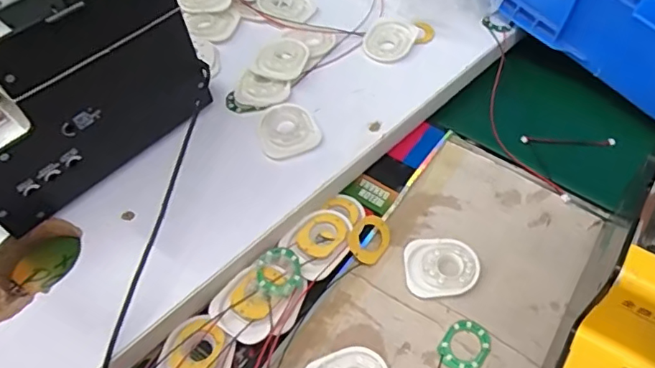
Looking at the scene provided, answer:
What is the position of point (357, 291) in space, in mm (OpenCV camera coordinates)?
(25, 83, 412)

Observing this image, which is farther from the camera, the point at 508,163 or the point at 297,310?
the point at 508,163

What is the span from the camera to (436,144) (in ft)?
1.576

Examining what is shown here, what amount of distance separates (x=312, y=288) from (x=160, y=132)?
182 millimetres

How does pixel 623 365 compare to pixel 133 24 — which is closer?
pixel 623 365

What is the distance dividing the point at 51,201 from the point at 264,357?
19.6 centimetres

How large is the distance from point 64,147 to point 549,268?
0.370 metres

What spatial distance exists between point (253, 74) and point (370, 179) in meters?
0.147

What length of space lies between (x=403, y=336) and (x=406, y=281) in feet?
0.138

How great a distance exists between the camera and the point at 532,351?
36.8 cm

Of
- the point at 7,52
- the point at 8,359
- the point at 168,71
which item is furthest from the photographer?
the point at 168,71

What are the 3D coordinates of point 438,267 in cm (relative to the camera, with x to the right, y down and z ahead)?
(8.8, 6.5, 41.1)

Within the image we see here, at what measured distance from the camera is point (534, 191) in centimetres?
44.0

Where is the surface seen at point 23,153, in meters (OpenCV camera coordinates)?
(-0.199, -0.021, 0.380)

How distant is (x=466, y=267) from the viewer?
0.409 meters

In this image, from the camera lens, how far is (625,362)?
283mm

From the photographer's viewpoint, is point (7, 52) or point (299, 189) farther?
point (299, 189)

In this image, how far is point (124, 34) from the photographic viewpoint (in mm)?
385

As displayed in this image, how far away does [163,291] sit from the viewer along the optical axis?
390mm

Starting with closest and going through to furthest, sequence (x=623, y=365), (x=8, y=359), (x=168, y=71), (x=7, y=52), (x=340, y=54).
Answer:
(x=623, y=365) → (x=7, y=52) → (x=8, y=359) → (x=168, y=71) → (x=340, y=54)

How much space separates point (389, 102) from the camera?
47.8cm

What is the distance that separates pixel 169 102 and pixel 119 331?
0.180 m

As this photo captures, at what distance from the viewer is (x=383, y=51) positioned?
1.691ft
